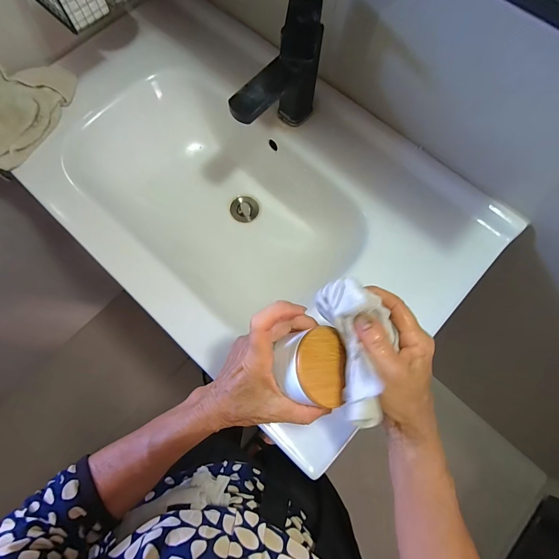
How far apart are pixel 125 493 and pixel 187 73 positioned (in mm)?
673

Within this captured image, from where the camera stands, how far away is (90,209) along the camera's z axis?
51.5 cm

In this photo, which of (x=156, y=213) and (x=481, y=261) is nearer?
(x=481, y=261)

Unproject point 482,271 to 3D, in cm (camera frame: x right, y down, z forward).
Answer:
(29.0, -1.1, 46.4)

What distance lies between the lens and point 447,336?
1399mm

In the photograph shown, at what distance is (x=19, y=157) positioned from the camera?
0.511 meters

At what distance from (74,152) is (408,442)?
25.47 inches

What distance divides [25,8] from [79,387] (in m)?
1.271

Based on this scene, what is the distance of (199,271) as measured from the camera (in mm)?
527

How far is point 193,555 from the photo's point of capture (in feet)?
0.772

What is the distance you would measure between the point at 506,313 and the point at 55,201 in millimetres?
1426

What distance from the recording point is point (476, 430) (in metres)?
1.238

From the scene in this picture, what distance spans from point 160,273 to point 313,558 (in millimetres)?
399

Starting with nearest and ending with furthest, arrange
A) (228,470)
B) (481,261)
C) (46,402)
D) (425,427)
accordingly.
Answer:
1. (425,427)
2. (228,470)
3. (481,261)
4. (46,402)

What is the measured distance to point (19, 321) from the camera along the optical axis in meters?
1.091

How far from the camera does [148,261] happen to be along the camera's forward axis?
0.497 meters

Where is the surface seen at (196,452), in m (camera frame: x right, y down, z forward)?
(-0.121, 0.253, 0.453)

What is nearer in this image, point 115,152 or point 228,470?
point 228,470

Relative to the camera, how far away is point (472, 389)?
131.6 cm

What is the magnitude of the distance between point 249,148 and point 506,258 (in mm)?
1112

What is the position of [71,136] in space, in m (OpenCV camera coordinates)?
(-0.363, -0.249, 0.545)

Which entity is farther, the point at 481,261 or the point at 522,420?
the point at 522,420

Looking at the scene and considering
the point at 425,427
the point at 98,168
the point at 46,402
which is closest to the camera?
the point at 425,427
